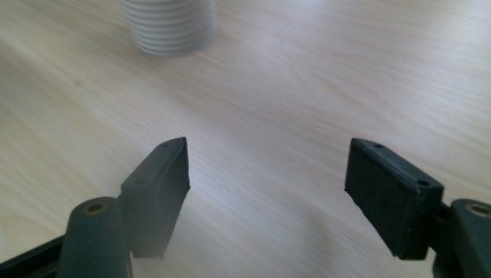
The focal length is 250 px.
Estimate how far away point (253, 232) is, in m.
0.122
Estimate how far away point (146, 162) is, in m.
0.077
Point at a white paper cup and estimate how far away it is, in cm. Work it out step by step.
Position in the image: (173, 24)
Opposite edges: (130, 27), (217, 27)
Apparent size = 217 - 130 = 87 px
Physical size: about 6.7 cm
Distance = focal length * physical size / apparent size = 250 * 6.7 / 87 = 19.3 cm
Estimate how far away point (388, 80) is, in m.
0.184
